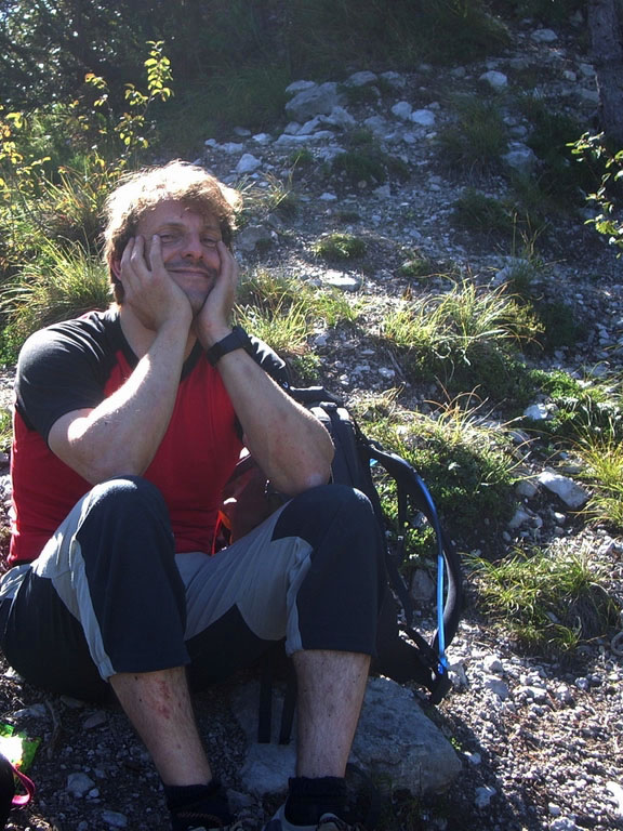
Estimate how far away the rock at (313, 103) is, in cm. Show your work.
Opposite edges: (285, 111), (340, 94)
Physical size: about 22.8 cm
Apparent size = sqrt((340 - 285)^2 + (111 - 94)^2) = 58 px
Focal length: about 1570 px
Depth = focal length * physical size / apparent size = 1570 * 22.8 / 58 = 617.2 cm
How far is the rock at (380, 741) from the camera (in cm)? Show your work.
Opposite edges: (242, 766), (463, 766)
Physical size: about 32.4 cm
Apparent size = 463 - 242 = 221 px
Depth = focal length * physical size / apparent size = 1570 * 32.4 / 221 = 230.2 cm
